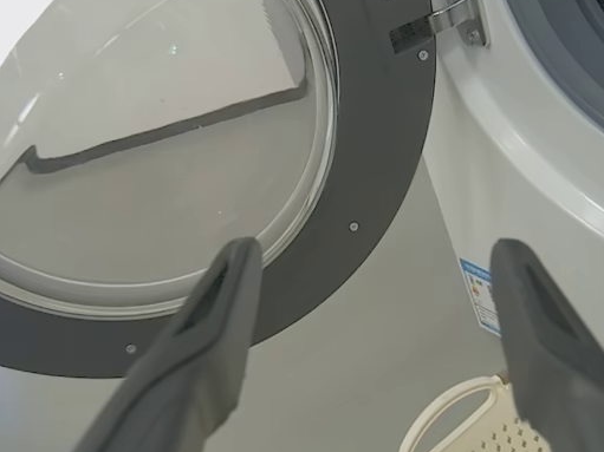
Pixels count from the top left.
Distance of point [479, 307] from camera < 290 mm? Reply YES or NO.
NO
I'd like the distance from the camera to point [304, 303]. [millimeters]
Close to 473 mm.
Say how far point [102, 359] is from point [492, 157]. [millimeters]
Around 339 mm, point to point.
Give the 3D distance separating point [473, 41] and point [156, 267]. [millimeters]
I'd say 287 mm.
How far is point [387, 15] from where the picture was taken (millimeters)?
Depth: 384 mm.
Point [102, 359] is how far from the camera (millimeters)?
Close to 449 mm.
